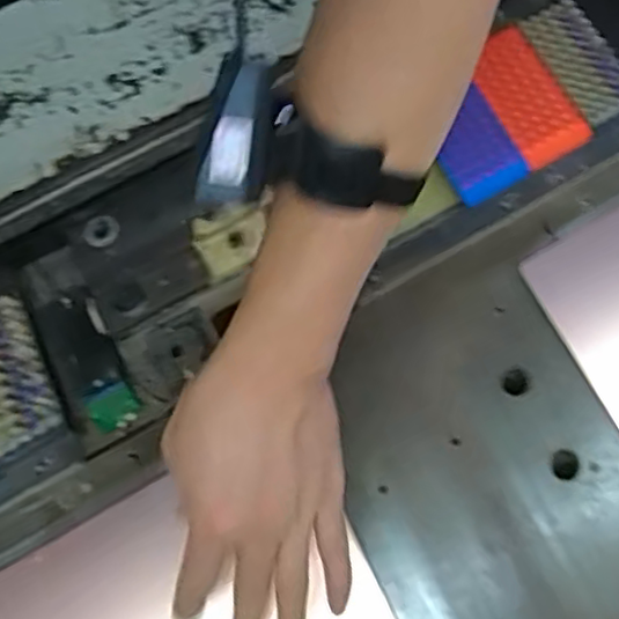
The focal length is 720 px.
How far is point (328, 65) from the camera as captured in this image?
0.309 m

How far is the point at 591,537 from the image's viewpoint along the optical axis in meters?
0.458

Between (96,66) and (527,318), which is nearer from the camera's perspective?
(527,318)

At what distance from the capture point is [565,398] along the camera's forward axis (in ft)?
1.558

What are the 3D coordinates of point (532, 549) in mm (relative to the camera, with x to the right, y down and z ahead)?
(143, 149, 464)

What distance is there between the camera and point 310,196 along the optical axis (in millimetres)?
339

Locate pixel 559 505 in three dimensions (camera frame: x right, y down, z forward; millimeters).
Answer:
(162, 124, 465)

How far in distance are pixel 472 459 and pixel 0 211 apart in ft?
1.185

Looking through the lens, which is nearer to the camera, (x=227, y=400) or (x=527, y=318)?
(x=227, y=400)

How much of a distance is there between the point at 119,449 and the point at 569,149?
37.8 cm

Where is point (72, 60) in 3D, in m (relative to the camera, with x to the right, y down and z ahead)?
(-0.172, -0.185, 0.542)

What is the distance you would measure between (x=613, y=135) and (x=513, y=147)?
81 millimetres

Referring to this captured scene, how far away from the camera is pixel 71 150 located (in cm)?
52.8

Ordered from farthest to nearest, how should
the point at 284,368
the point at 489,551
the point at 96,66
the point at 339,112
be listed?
1. the point at 96,66
2. the point at 489,551
3. the point at 284,368
4. the point at 339,112

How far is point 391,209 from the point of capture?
0.342 meters

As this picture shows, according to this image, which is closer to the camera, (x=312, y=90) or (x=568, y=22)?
(x=312, y=90)

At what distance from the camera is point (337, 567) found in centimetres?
43.4

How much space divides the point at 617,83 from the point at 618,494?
289 mm

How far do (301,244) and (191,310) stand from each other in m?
0.226

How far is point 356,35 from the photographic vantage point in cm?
29.4

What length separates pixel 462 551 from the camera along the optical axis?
475 millimetres

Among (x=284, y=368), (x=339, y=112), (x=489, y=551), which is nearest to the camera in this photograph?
(x=339, y=112)

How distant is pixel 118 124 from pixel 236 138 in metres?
0.227
